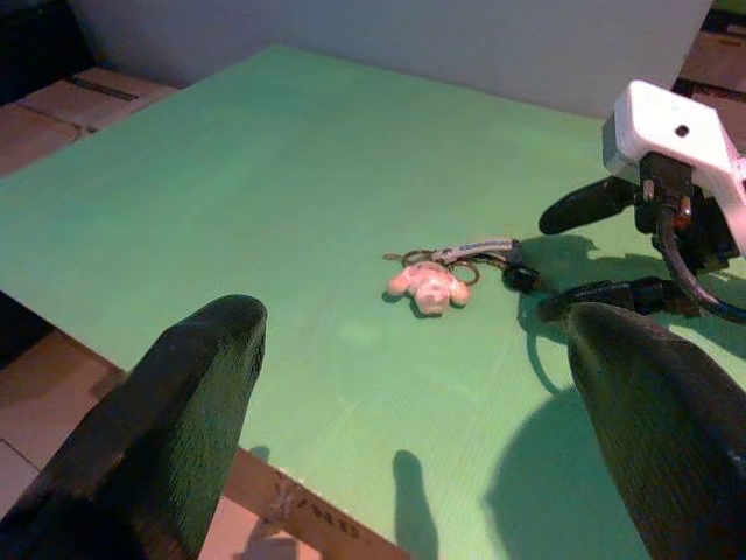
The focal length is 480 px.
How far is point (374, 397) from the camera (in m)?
0.27
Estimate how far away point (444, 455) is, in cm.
25.1
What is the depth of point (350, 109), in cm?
50.4
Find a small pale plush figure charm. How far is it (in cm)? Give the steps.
Pixel: (431, 282)
Endpoints: (401, 272), (462, 305)
Size in the image = √((462 − 401)² + (305 − 272)²) = 69 px
True size ≈ 4.6 cm
Depth = focal length × true size ÷ size in the image = 480 × 4.6 ÷ 69 = 32.0 cm
